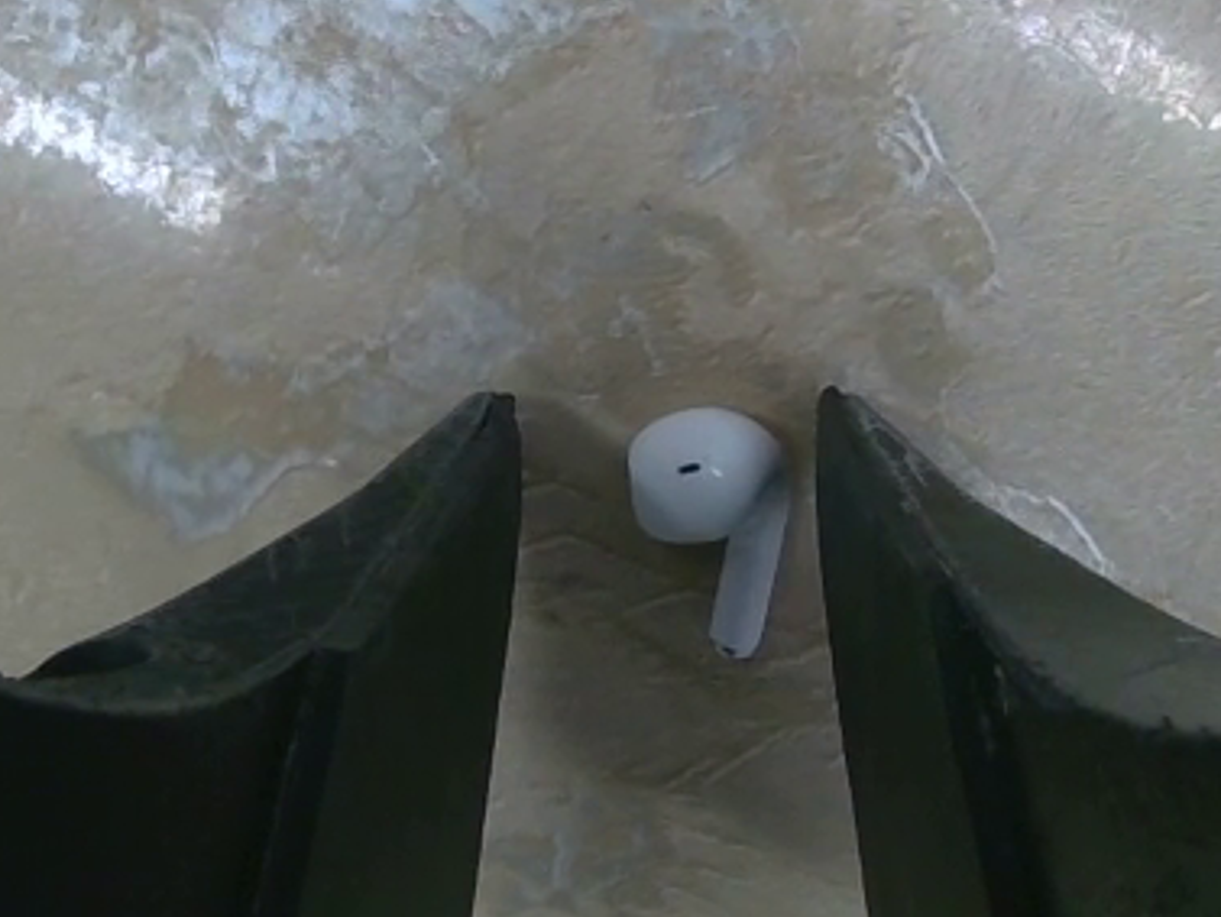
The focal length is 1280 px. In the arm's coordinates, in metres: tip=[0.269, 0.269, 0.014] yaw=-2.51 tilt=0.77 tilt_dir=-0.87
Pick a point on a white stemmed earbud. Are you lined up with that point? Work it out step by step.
White stemmed earbud: at (704, 468)
Going straight down, the gripper lands at: (664, 422)
Error right in the picture ~ 0.005 m
Error up in the picture ~ -0.005 m
Picture right, in the arm's axes = (cos(yaw), sin(yaw)) = (cos(-2.51), sin(-2.51)) = (-0.807, -0.590)
Picture up, in the arm's axes = (-sin(yaw), cos(yaw)) = (0.590, -0.807)
Move = error right * picture right + error up * picture up = 0.005 * (-0.807, -0.590) + (-0.005) * (0.590, -0.807) = (-0.007, 0.001) m
New position = tip + move = (0.269, 0.269) + (-0.007, 0.001) = (0.262, 0.270) m
Length of the move = sqrt((-0.007)**2 + 0.001**2) = 0.007 m
Lined up (within 0.02 m)? 0.007 < 0.02, so yes
